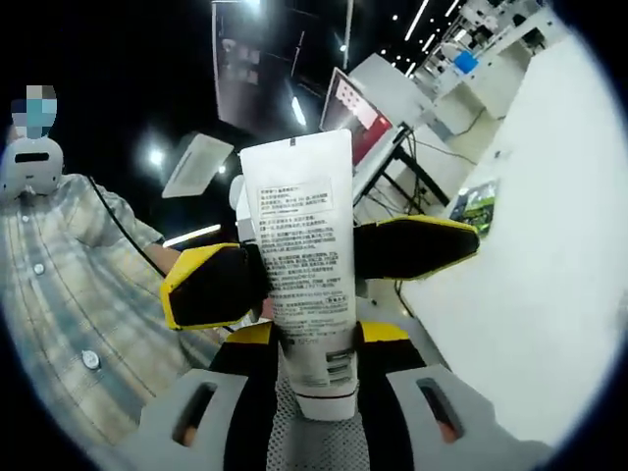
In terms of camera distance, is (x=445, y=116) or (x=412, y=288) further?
(x=445, y=116)

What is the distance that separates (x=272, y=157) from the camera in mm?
90

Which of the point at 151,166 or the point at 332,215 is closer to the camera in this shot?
the point at 332,215

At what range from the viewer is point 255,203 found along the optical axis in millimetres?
92

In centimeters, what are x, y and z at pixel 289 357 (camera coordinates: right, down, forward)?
(-1.5, 7.0, 10.0)

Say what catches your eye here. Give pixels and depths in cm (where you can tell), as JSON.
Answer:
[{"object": "tube", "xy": [302, 245], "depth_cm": 9.1}, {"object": "table", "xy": [530, 255]}, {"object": "green pack", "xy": [474, 204], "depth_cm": 29.6}]

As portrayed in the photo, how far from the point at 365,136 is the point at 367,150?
55 mm

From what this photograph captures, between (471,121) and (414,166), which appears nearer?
(414,166)

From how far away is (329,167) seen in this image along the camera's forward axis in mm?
90

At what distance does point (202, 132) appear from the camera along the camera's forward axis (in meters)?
1.920

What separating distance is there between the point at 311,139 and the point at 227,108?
88.5cm

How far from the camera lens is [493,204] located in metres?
0.246

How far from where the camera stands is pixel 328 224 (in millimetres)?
91

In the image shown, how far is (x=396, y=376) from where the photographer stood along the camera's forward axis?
55 millimetres

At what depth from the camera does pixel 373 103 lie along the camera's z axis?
43.7 cm

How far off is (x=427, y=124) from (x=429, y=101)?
533mm

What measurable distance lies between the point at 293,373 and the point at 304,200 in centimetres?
9.8

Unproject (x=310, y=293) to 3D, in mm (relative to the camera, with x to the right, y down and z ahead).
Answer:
(-3, 29, 93)
